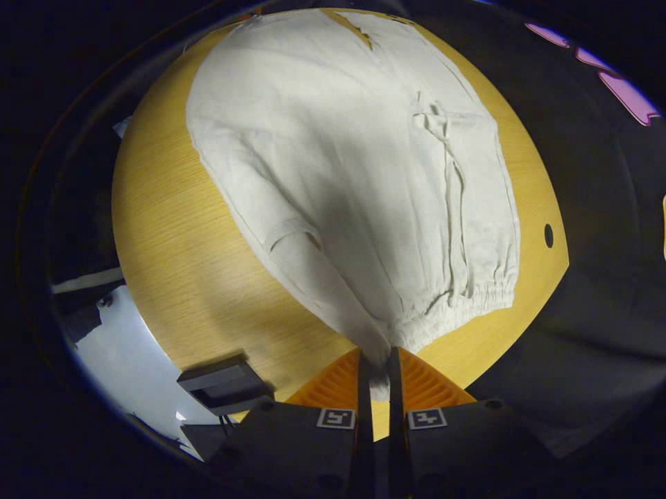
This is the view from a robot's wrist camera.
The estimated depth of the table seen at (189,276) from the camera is 6 inches.
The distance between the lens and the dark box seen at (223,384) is 5 inches.
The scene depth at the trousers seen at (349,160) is 7 inches.
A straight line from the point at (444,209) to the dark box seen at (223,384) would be 11 inches long.
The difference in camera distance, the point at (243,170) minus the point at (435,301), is -2 inches.
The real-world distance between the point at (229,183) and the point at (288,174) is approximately 2 inches.
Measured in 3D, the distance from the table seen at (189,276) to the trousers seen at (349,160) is 7 inches.
